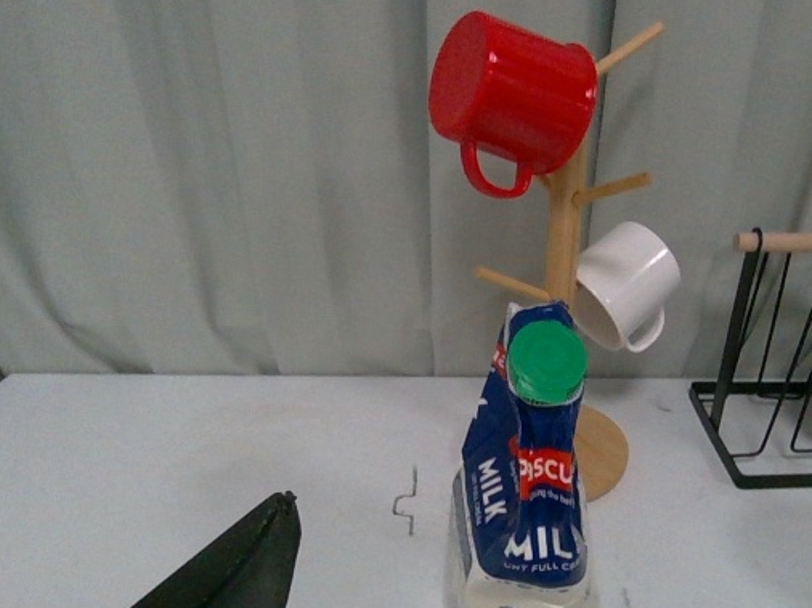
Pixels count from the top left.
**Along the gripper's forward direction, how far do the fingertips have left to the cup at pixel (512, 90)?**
27.2 centimeters

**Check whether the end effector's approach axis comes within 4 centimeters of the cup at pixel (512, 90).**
Yep

